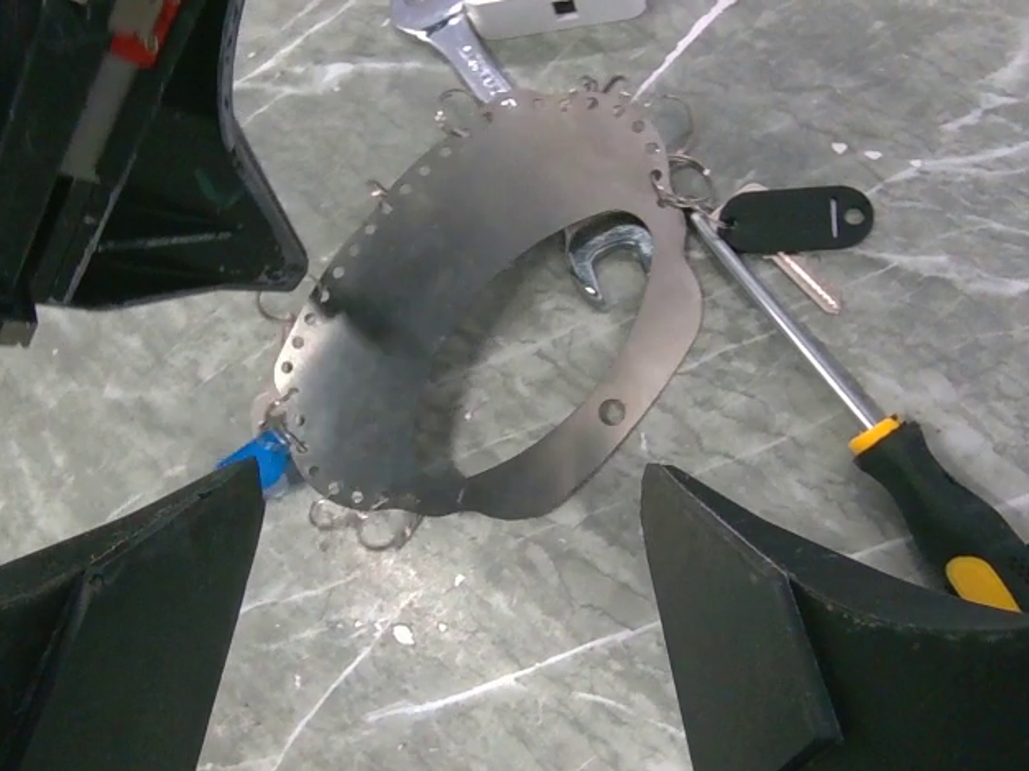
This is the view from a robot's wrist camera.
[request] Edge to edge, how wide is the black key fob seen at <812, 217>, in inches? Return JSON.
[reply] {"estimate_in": 0.9}
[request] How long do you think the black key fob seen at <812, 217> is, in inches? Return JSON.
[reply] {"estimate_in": 1.9}
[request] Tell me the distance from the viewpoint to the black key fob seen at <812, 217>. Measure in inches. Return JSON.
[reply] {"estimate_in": 9.3}
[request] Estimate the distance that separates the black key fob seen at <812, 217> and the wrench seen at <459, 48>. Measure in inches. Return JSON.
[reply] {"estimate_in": 6.1}
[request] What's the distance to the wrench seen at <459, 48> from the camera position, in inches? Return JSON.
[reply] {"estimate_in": 11.4}
